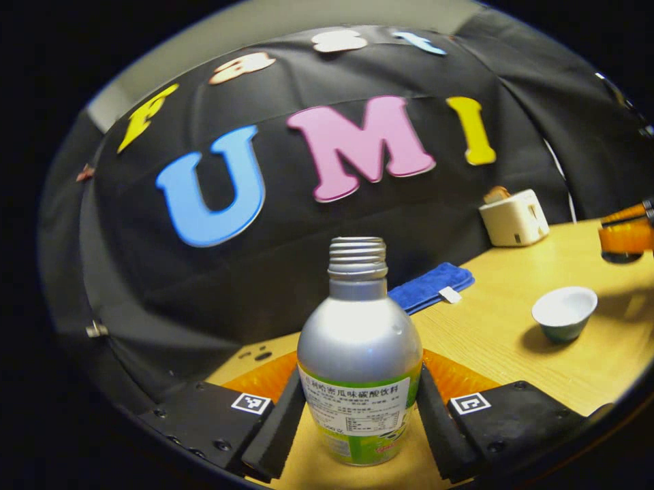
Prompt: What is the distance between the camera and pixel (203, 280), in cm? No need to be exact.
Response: Approx. 54 cm

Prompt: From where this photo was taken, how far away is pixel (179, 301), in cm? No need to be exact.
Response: Approx. 53 cm

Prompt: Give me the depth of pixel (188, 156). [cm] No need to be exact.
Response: Approx. 50 cm

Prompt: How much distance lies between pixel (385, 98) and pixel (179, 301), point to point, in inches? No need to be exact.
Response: Approx. 37 in

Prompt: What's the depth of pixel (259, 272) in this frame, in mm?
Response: Approx. 549 mm

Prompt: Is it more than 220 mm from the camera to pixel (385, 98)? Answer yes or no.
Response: Yes

